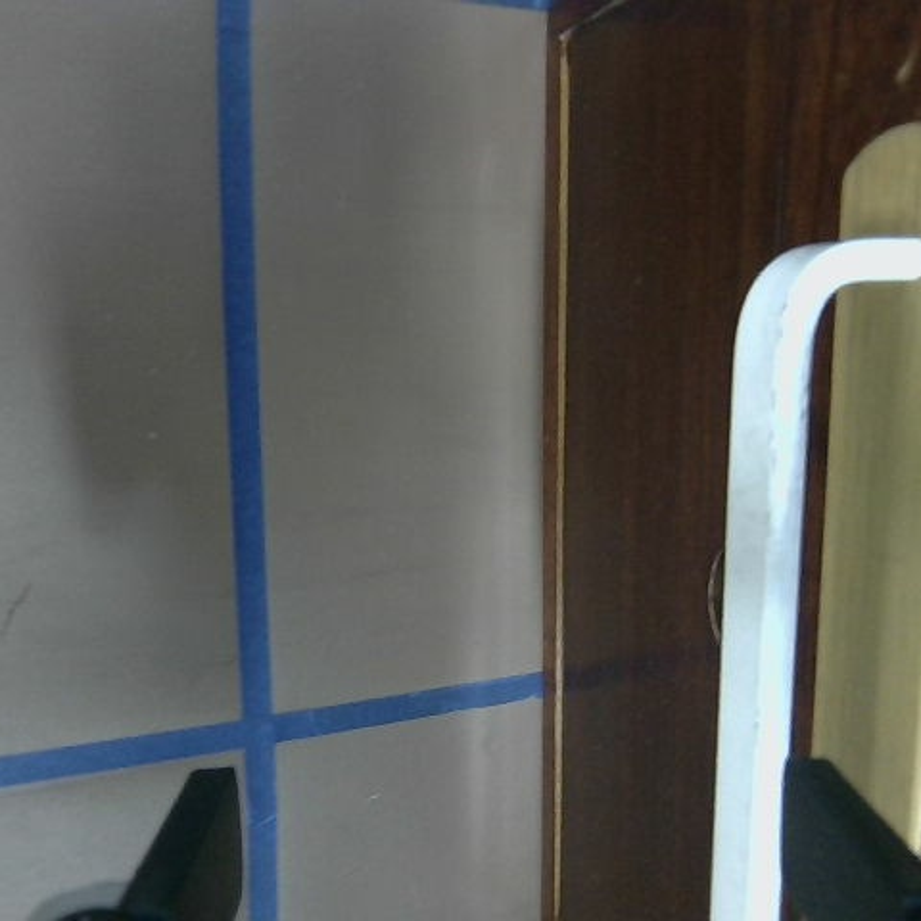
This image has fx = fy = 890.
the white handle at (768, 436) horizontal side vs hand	Right.
